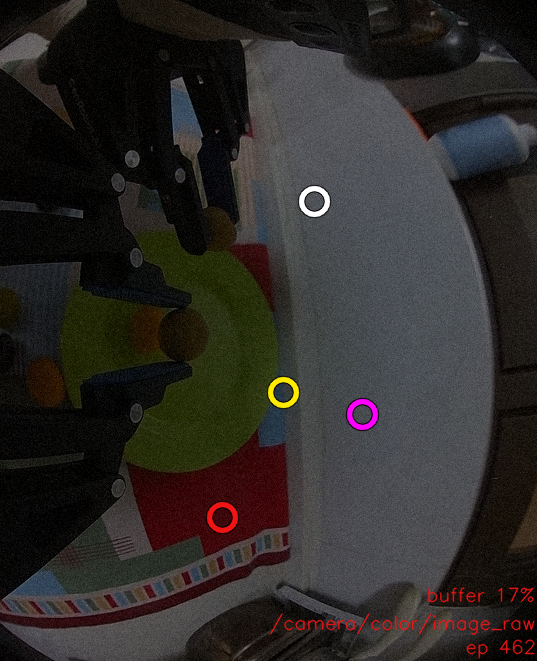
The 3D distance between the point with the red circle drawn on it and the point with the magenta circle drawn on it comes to 0.189 m.
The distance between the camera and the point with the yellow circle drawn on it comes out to 0.288 m.
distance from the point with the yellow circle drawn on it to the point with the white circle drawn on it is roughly 0.233 m
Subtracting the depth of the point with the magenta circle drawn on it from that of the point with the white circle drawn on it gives 0.043 m.
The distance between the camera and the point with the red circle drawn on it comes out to 0.228 m.
